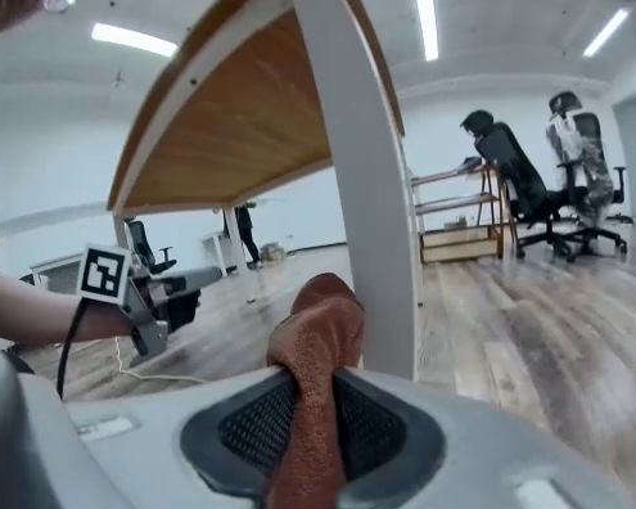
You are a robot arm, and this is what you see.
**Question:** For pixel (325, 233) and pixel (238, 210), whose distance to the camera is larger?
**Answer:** Pixel (325, 233), I'd say.

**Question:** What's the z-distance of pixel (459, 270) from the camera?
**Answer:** 110.1 centimetres or so.

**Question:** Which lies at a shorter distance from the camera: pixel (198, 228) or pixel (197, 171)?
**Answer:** Pixel (197, 171), it seems.

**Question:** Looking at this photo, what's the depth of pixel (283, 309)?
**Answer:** Maybe 107.9 centimetres.

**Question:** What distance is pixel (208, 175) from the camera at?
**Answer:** About 74.5 centimetres.

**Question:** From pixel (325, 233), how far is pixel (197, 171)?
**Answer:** That's roughly 402.3 centimetres.

